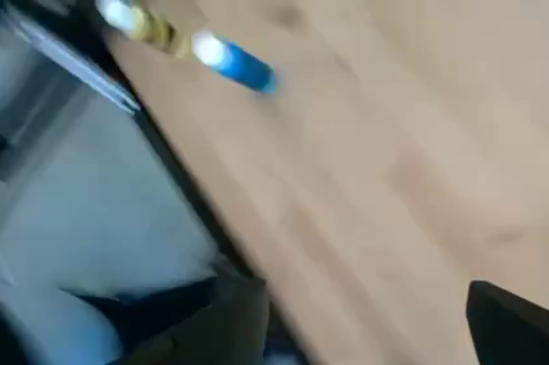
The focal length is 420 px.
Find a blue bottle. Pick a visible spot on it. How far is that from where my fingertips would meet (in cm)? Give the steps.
Where the fingertips would meet: at (373, 299), depth ≈ 10.9 cm
Blue bottle: at (216, 51), depth ≈ 39.5 cm
Ahead = object depth - fingertip depth = 39.5 - 10.9 = 28.6 cm
Right of the fingertips ≈ -12.2 cm
Down from the fingertips ≈ -18.6 cm
Straight-line distance = √(ahead² + right² + down²) = √(28.6² + (-12.2)² + (-18.6)²) = 36.2 cm
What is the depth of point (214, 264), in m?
0.483
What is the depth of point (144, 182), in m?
0.551
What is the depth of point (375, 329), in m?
0.444
